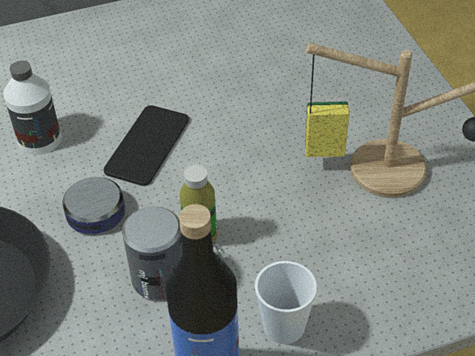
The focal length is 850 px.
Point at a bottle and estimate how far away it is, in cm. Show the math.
Position in the image: (202, 293)
Edge pixels: (166, 282), (235, 279)
Size in pixels = √((235 − 166)² + (282 − 279)²) = 69 px
Real size ≈ 7.3 cm
Depth = focal length × real size ÷ size in pixels = 850 × 7.3 ÷ 69 = 89.9 cm
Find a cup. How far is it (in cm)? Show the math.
Position in the image: (285, 294)
Edge pixels: (280, 261), (297, 339)
Size in pixels = √((297 − 280)² + (339 − 261)²) = 80 px
Real size ≈ 10.3 cm
Depth = focal length × real size ÷ size in pixels = 850 × 10.3 ÷ 80 = 109.4 cm
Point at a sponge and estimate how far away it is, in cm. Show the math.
Position in the image: (326, 129)
Edge pixels: (306, 129), (347, 129)
Size in pixels = 347 − 306 = 41 px
Real size ≈ 5.8 cm
Depth = focal length × real size ÷ size in pixels = 850 × 5.8 ÷ 41 = 120.2 cm
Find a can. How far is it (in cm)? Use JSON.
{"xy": [152, 249], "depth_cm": 103.0}
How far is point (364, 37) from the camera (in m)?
1.47
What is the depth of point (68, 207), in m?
1.18
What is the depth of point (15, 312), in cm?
109.7
